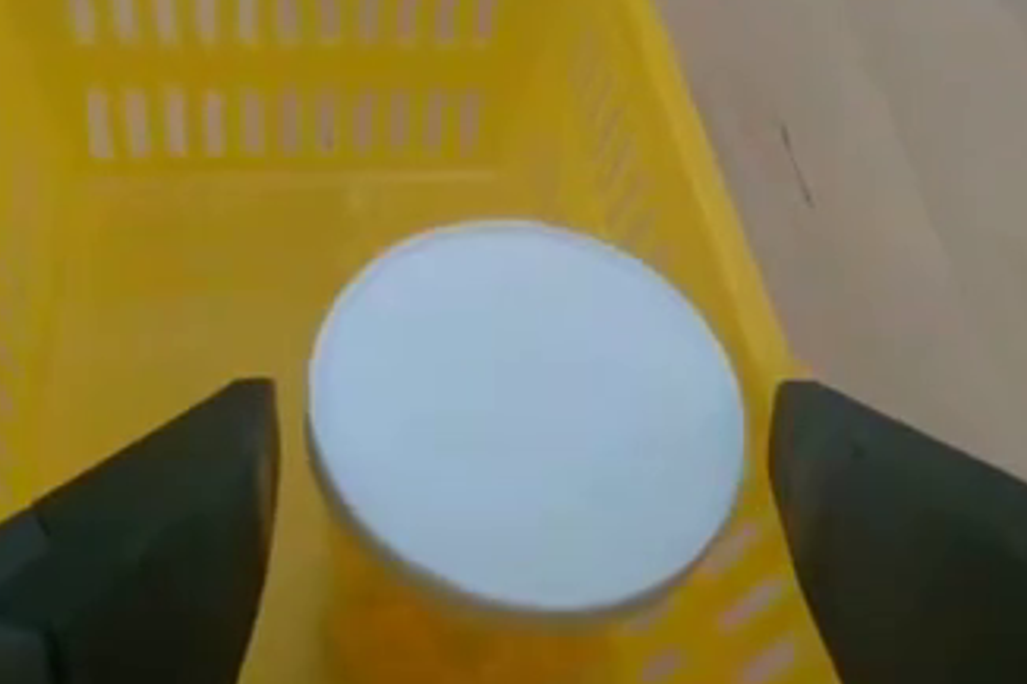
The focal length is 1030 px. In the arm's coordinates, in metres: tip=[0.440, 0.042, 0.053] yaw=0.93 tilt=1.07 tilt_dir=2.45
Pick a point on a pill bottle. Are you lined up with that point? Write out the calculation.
Pill bottle: at (518, 461)
Going straight down, the gripper lands at: (535, 440)
Error right in the picture: about -0.004 m
Error up in the picture: about -0.007 m
Picture right, in the arm's axes = (cos(yaw), sin(yaw)) = (cos(0.93), sin(0.93)) = (0.598, 0.802)
Picture up, in the arm's axes = (-sin(yaw), cos(yaw)) = (-0.802, 0.598)
Move = error right * picture right + error up * picture up = -0.004 * (0.598, 0.802) + (-0.007) * (-0.802, 0.598) = (0.003, -0.007) m
Goal = tip + move = (0.440, 0.042) + (0.003, -0.007) = (0.443, 0.035) m
Distance to move = sqrt(0.003^2 + (-0.007)^2) = 0.008 m
Lined up (within 0.02 m)? 0.008 < 0.02, so yes
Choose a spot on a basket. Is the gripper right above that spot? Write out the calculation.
Basket: at (1, 178)
Going straight down, the gripper lands at: (535, 440)
Error right in the picture: about -0.078 m
Error up in the picture: about 0.059 m
Picture right, in the arm's axes = (cos(yaw), sin(yaw)) = (cos(0.93), sin(0.93)) = (0.598, 0.802)
Picture up, in the arm's axes = (-sin(yaw), cos(yaw)) = (-0.802, 0.598)
Move = error right * picture right + error up * picture up = -0.078 * (0.598, 0.802) + 0.059 * (-0.802, 0.598) = (-0.094, -0.027) m
Goal = tip + move = (0.440, 0.042) + (-0.094, -0.027) = (0.346, 0.015) m
Distance to move = sqrt((-0.094)^2 + (-0.027)^2) = 0.098 m
Lined up (within 0.02 m)? 0.098 >= 0.02, so no
